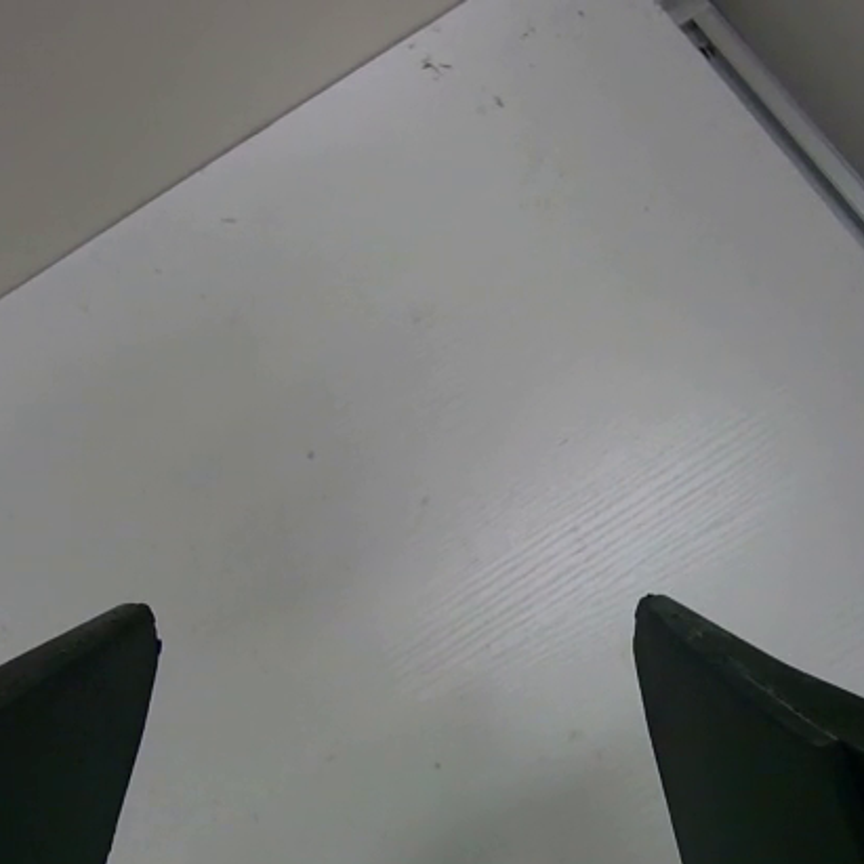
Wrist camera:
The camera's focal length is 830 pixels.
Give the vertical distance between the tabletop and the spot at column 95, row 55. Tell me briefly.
It's 96 millimetres up.
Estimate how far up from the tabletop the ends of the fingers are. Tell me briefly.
The tips are 222 millimetres up.
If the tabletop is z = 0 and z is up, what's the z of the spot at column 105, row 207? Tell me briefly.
Its height is 18 millimetres.
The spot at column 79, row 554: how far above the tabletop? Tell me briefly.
Its height is 0 millimetres.
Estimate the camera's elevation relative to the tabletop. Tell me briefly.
It's 370 millimetres up.
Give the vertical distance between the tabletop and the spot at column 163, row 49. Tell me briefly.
It's 80 millimetres up.
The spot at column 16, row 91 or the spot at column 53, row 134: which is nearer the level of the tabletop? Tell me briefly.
The spot at column 53, row 134 is lower.
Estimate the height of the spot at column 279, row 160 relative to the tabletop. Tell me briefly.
Its height is 0 millimetres.
